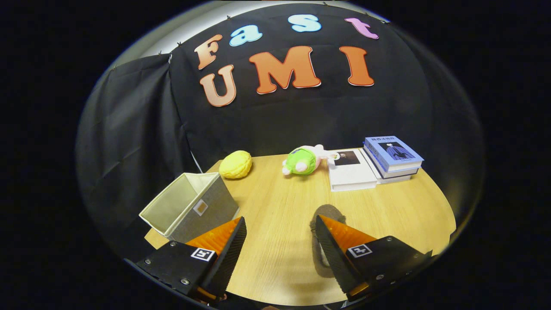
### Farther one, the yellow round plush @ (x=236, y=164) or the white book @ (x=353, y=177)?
The yellow round plush

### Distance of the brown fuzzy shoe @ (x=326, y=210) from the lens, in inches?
~11.5 inches

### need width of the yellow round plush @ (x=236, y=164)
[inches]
~5.7 inches

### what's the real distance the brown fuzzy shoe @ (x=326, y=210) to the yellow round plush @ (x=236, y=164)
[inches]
~17.7 inches

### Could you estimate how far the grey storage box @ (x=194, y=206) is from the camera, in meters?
~0.251 meters

